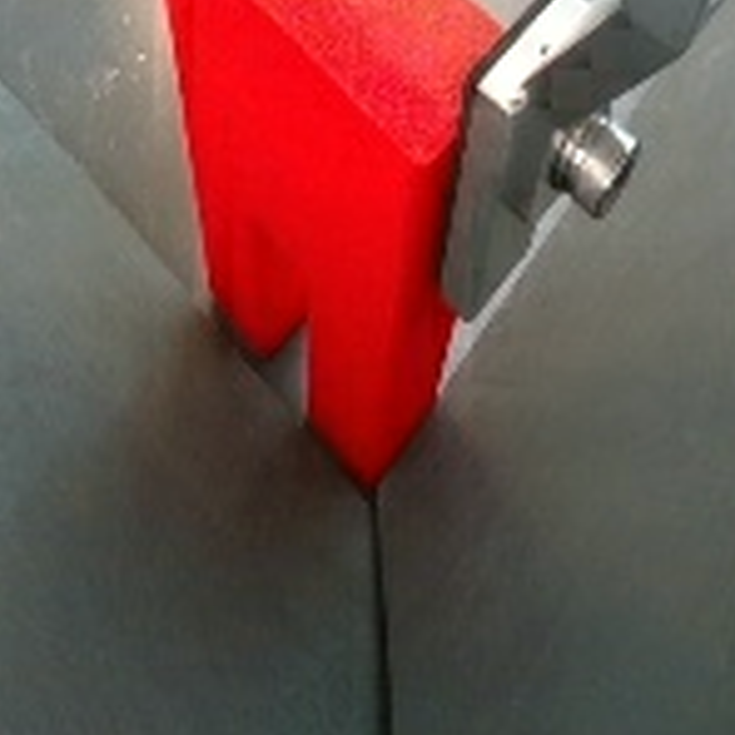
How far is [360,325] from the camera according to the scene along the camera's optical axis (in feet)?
0.476

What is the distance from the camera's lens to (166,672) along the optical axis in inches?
4.79

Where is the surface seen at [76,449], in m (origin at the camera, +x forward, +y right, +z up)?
(0.141, -0.054, -0.011)

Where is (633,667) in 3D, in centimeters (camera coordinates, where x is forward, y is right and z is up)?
(11.7, 3.7, -3.2)

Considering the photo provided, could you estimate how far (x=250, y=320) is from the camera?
20.0 centimetres

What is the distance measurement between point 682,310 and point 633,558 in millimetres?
49

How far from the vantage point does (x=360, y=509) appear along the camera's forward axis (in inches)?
7.17

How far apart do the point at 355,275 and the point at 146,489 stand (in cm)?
5.0

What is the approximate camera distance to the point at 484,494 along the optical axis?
0.163 metres

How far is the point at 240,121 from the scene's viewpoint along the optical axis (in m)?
0.141

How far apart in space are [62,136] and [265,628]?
0.493 ft

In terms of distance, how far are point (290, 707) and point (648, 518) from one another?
0.207 ft

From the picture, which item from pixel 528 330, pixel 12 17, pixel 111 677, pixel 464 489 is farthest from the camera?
pixel 12 17

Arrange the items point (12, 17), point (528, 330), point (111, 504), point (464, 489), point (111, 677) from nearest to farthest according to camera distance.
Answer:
point (111, 677) < point (111, 504) < point (464, 489) < point (528, 330) < point (12, 17)

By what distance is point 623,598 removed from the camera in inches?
4.94

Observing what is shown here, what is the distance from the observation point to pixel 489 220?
11.8 cm

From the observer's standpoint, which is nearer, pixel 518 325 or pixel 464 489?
pixel 464 489

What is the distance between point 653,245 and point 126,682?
13.3 cm

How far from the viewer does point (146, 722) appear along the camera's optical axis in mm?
114

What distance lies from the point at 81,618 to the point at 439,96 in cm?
8.0

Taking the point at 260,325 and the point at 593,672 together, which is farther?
the point at 260,325

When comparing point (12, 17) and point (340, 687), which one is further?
point (12, 17)

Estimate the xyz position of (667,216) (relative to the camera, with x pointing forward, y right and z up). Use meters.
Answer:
(0.185, 0.070, 0.027)
